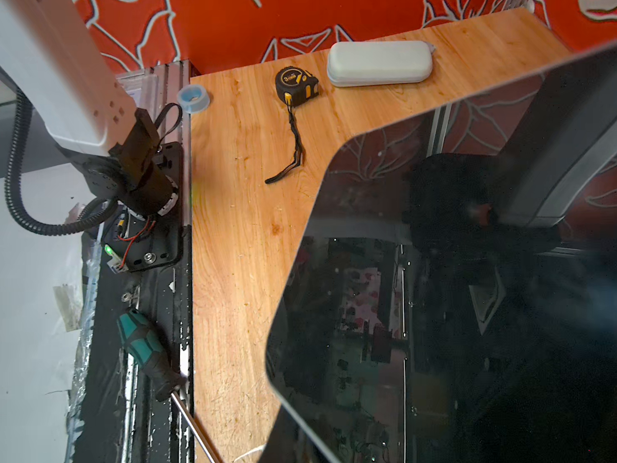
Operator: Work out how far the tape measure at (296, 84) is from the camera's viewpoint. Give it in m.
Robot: 0.476 meters
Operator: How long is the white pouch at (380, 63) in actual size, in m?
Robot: 0.181 meters
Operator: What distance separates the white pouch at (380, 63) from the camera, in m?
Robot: 0.480 meters
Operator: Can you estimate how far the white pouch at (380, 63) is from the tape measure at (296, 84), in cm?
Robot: 14.8 centimeters
